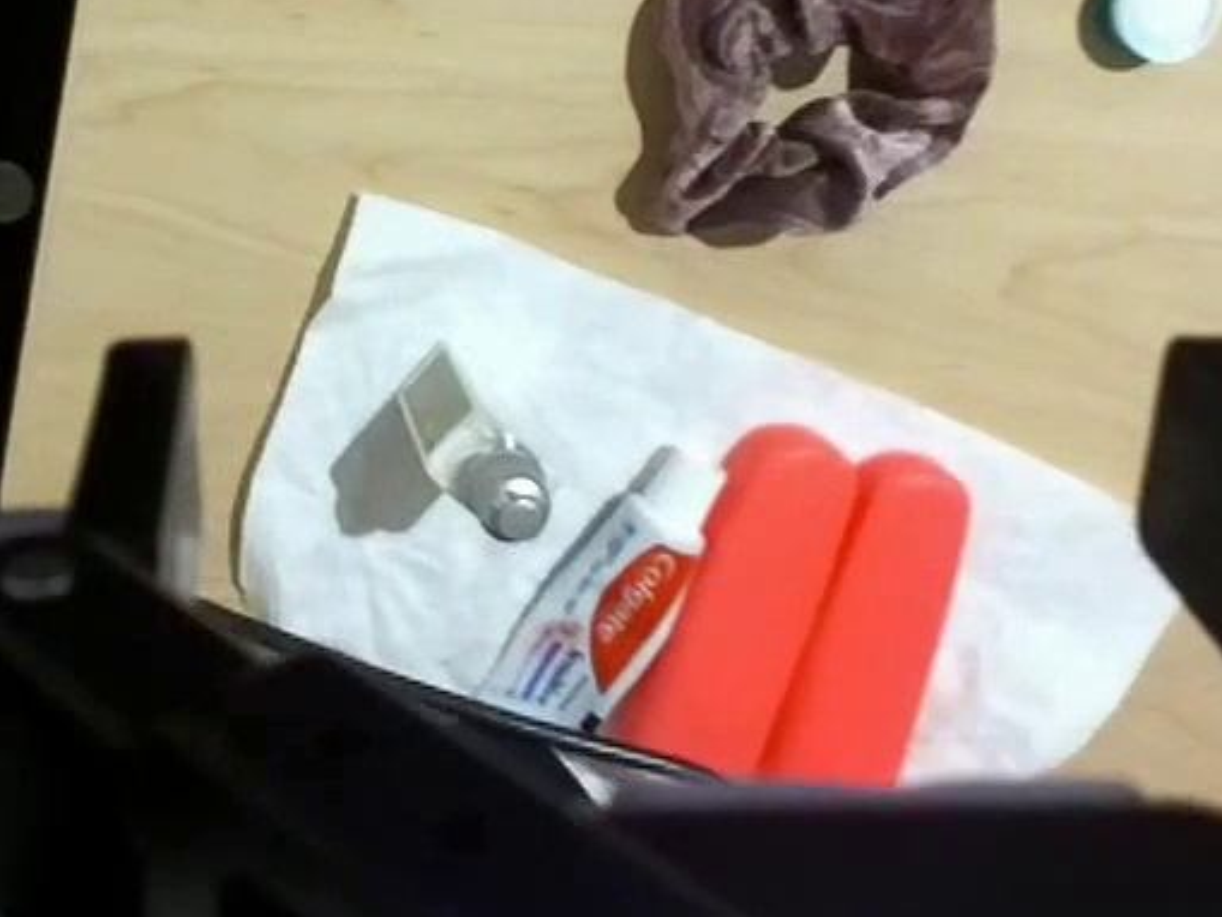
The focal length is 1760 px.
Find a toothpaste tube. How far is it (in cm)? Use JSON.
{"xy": [594, 630], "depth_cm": 50.6}
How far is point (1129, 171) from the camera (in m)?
0.501
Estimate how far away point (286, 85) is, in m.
0.463
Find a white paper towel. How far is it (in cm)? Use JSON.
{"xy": [615, 378], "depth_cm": 49.4}
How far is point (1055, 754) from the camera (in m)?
0.531
